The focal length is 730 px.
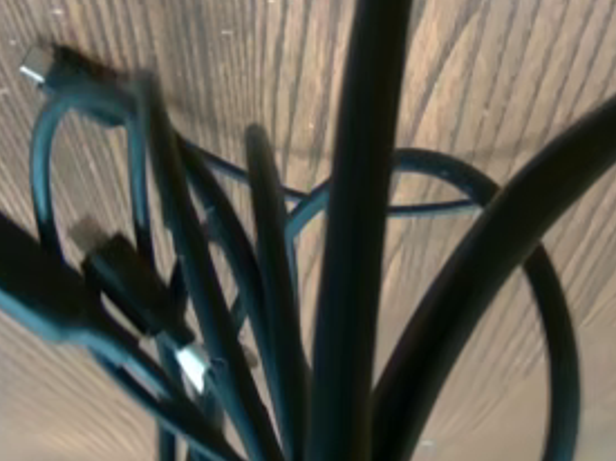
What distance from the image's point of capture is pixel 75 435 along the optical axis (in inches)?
22.80

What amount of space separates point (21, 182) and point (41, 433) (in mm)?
371

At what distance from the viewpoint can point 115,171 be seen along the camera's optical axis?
0.26m

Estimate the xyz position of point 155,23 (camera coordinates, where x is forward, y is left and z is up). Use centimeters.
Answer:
(19.5, 4.0, 5.4)

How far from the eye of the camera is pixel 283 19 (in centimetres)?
19.5

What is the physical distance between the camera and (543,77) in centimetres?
22.1

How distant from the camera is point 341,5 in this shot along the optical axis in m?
0.19

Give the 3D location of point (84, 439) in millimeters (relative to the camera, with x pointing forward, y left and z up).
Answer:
(596, 184, -173)

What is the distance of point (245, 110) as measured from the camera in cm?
22.9

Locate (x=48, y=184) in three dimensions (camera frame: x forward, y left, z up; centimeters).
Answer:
(24.6, 8.6, 1.5)

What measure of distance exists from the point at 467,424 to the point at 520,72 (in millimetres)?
470

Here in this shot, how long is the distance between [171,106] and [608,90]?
13.6 cm

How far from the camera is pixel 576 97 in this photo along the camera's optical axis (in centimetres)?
22.9

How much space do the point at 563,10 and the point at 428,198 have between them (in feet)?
0.33

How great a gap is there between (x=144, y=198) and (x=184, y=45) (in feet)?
0.23

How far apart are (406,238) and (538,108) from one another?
0.303 feet

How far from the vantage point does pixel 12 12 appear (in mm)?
189

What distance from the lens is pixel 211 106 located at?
0.741 ft
